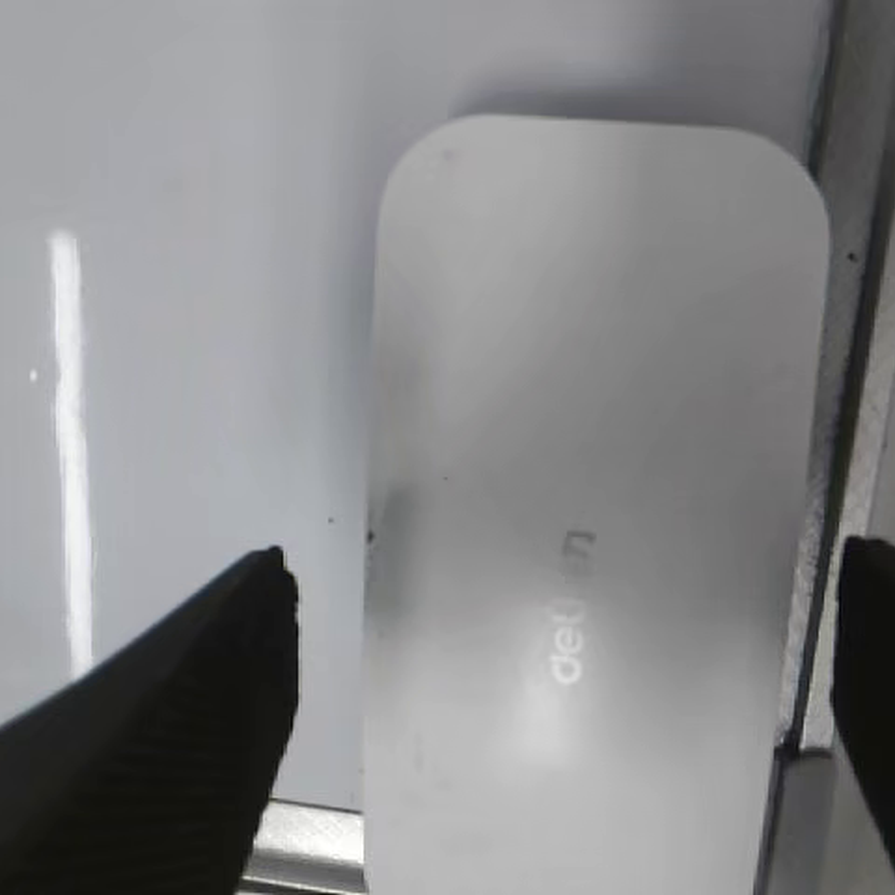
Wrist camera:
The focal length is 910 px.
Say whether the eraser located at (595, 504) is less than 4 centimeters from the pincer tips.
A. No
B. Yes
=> B
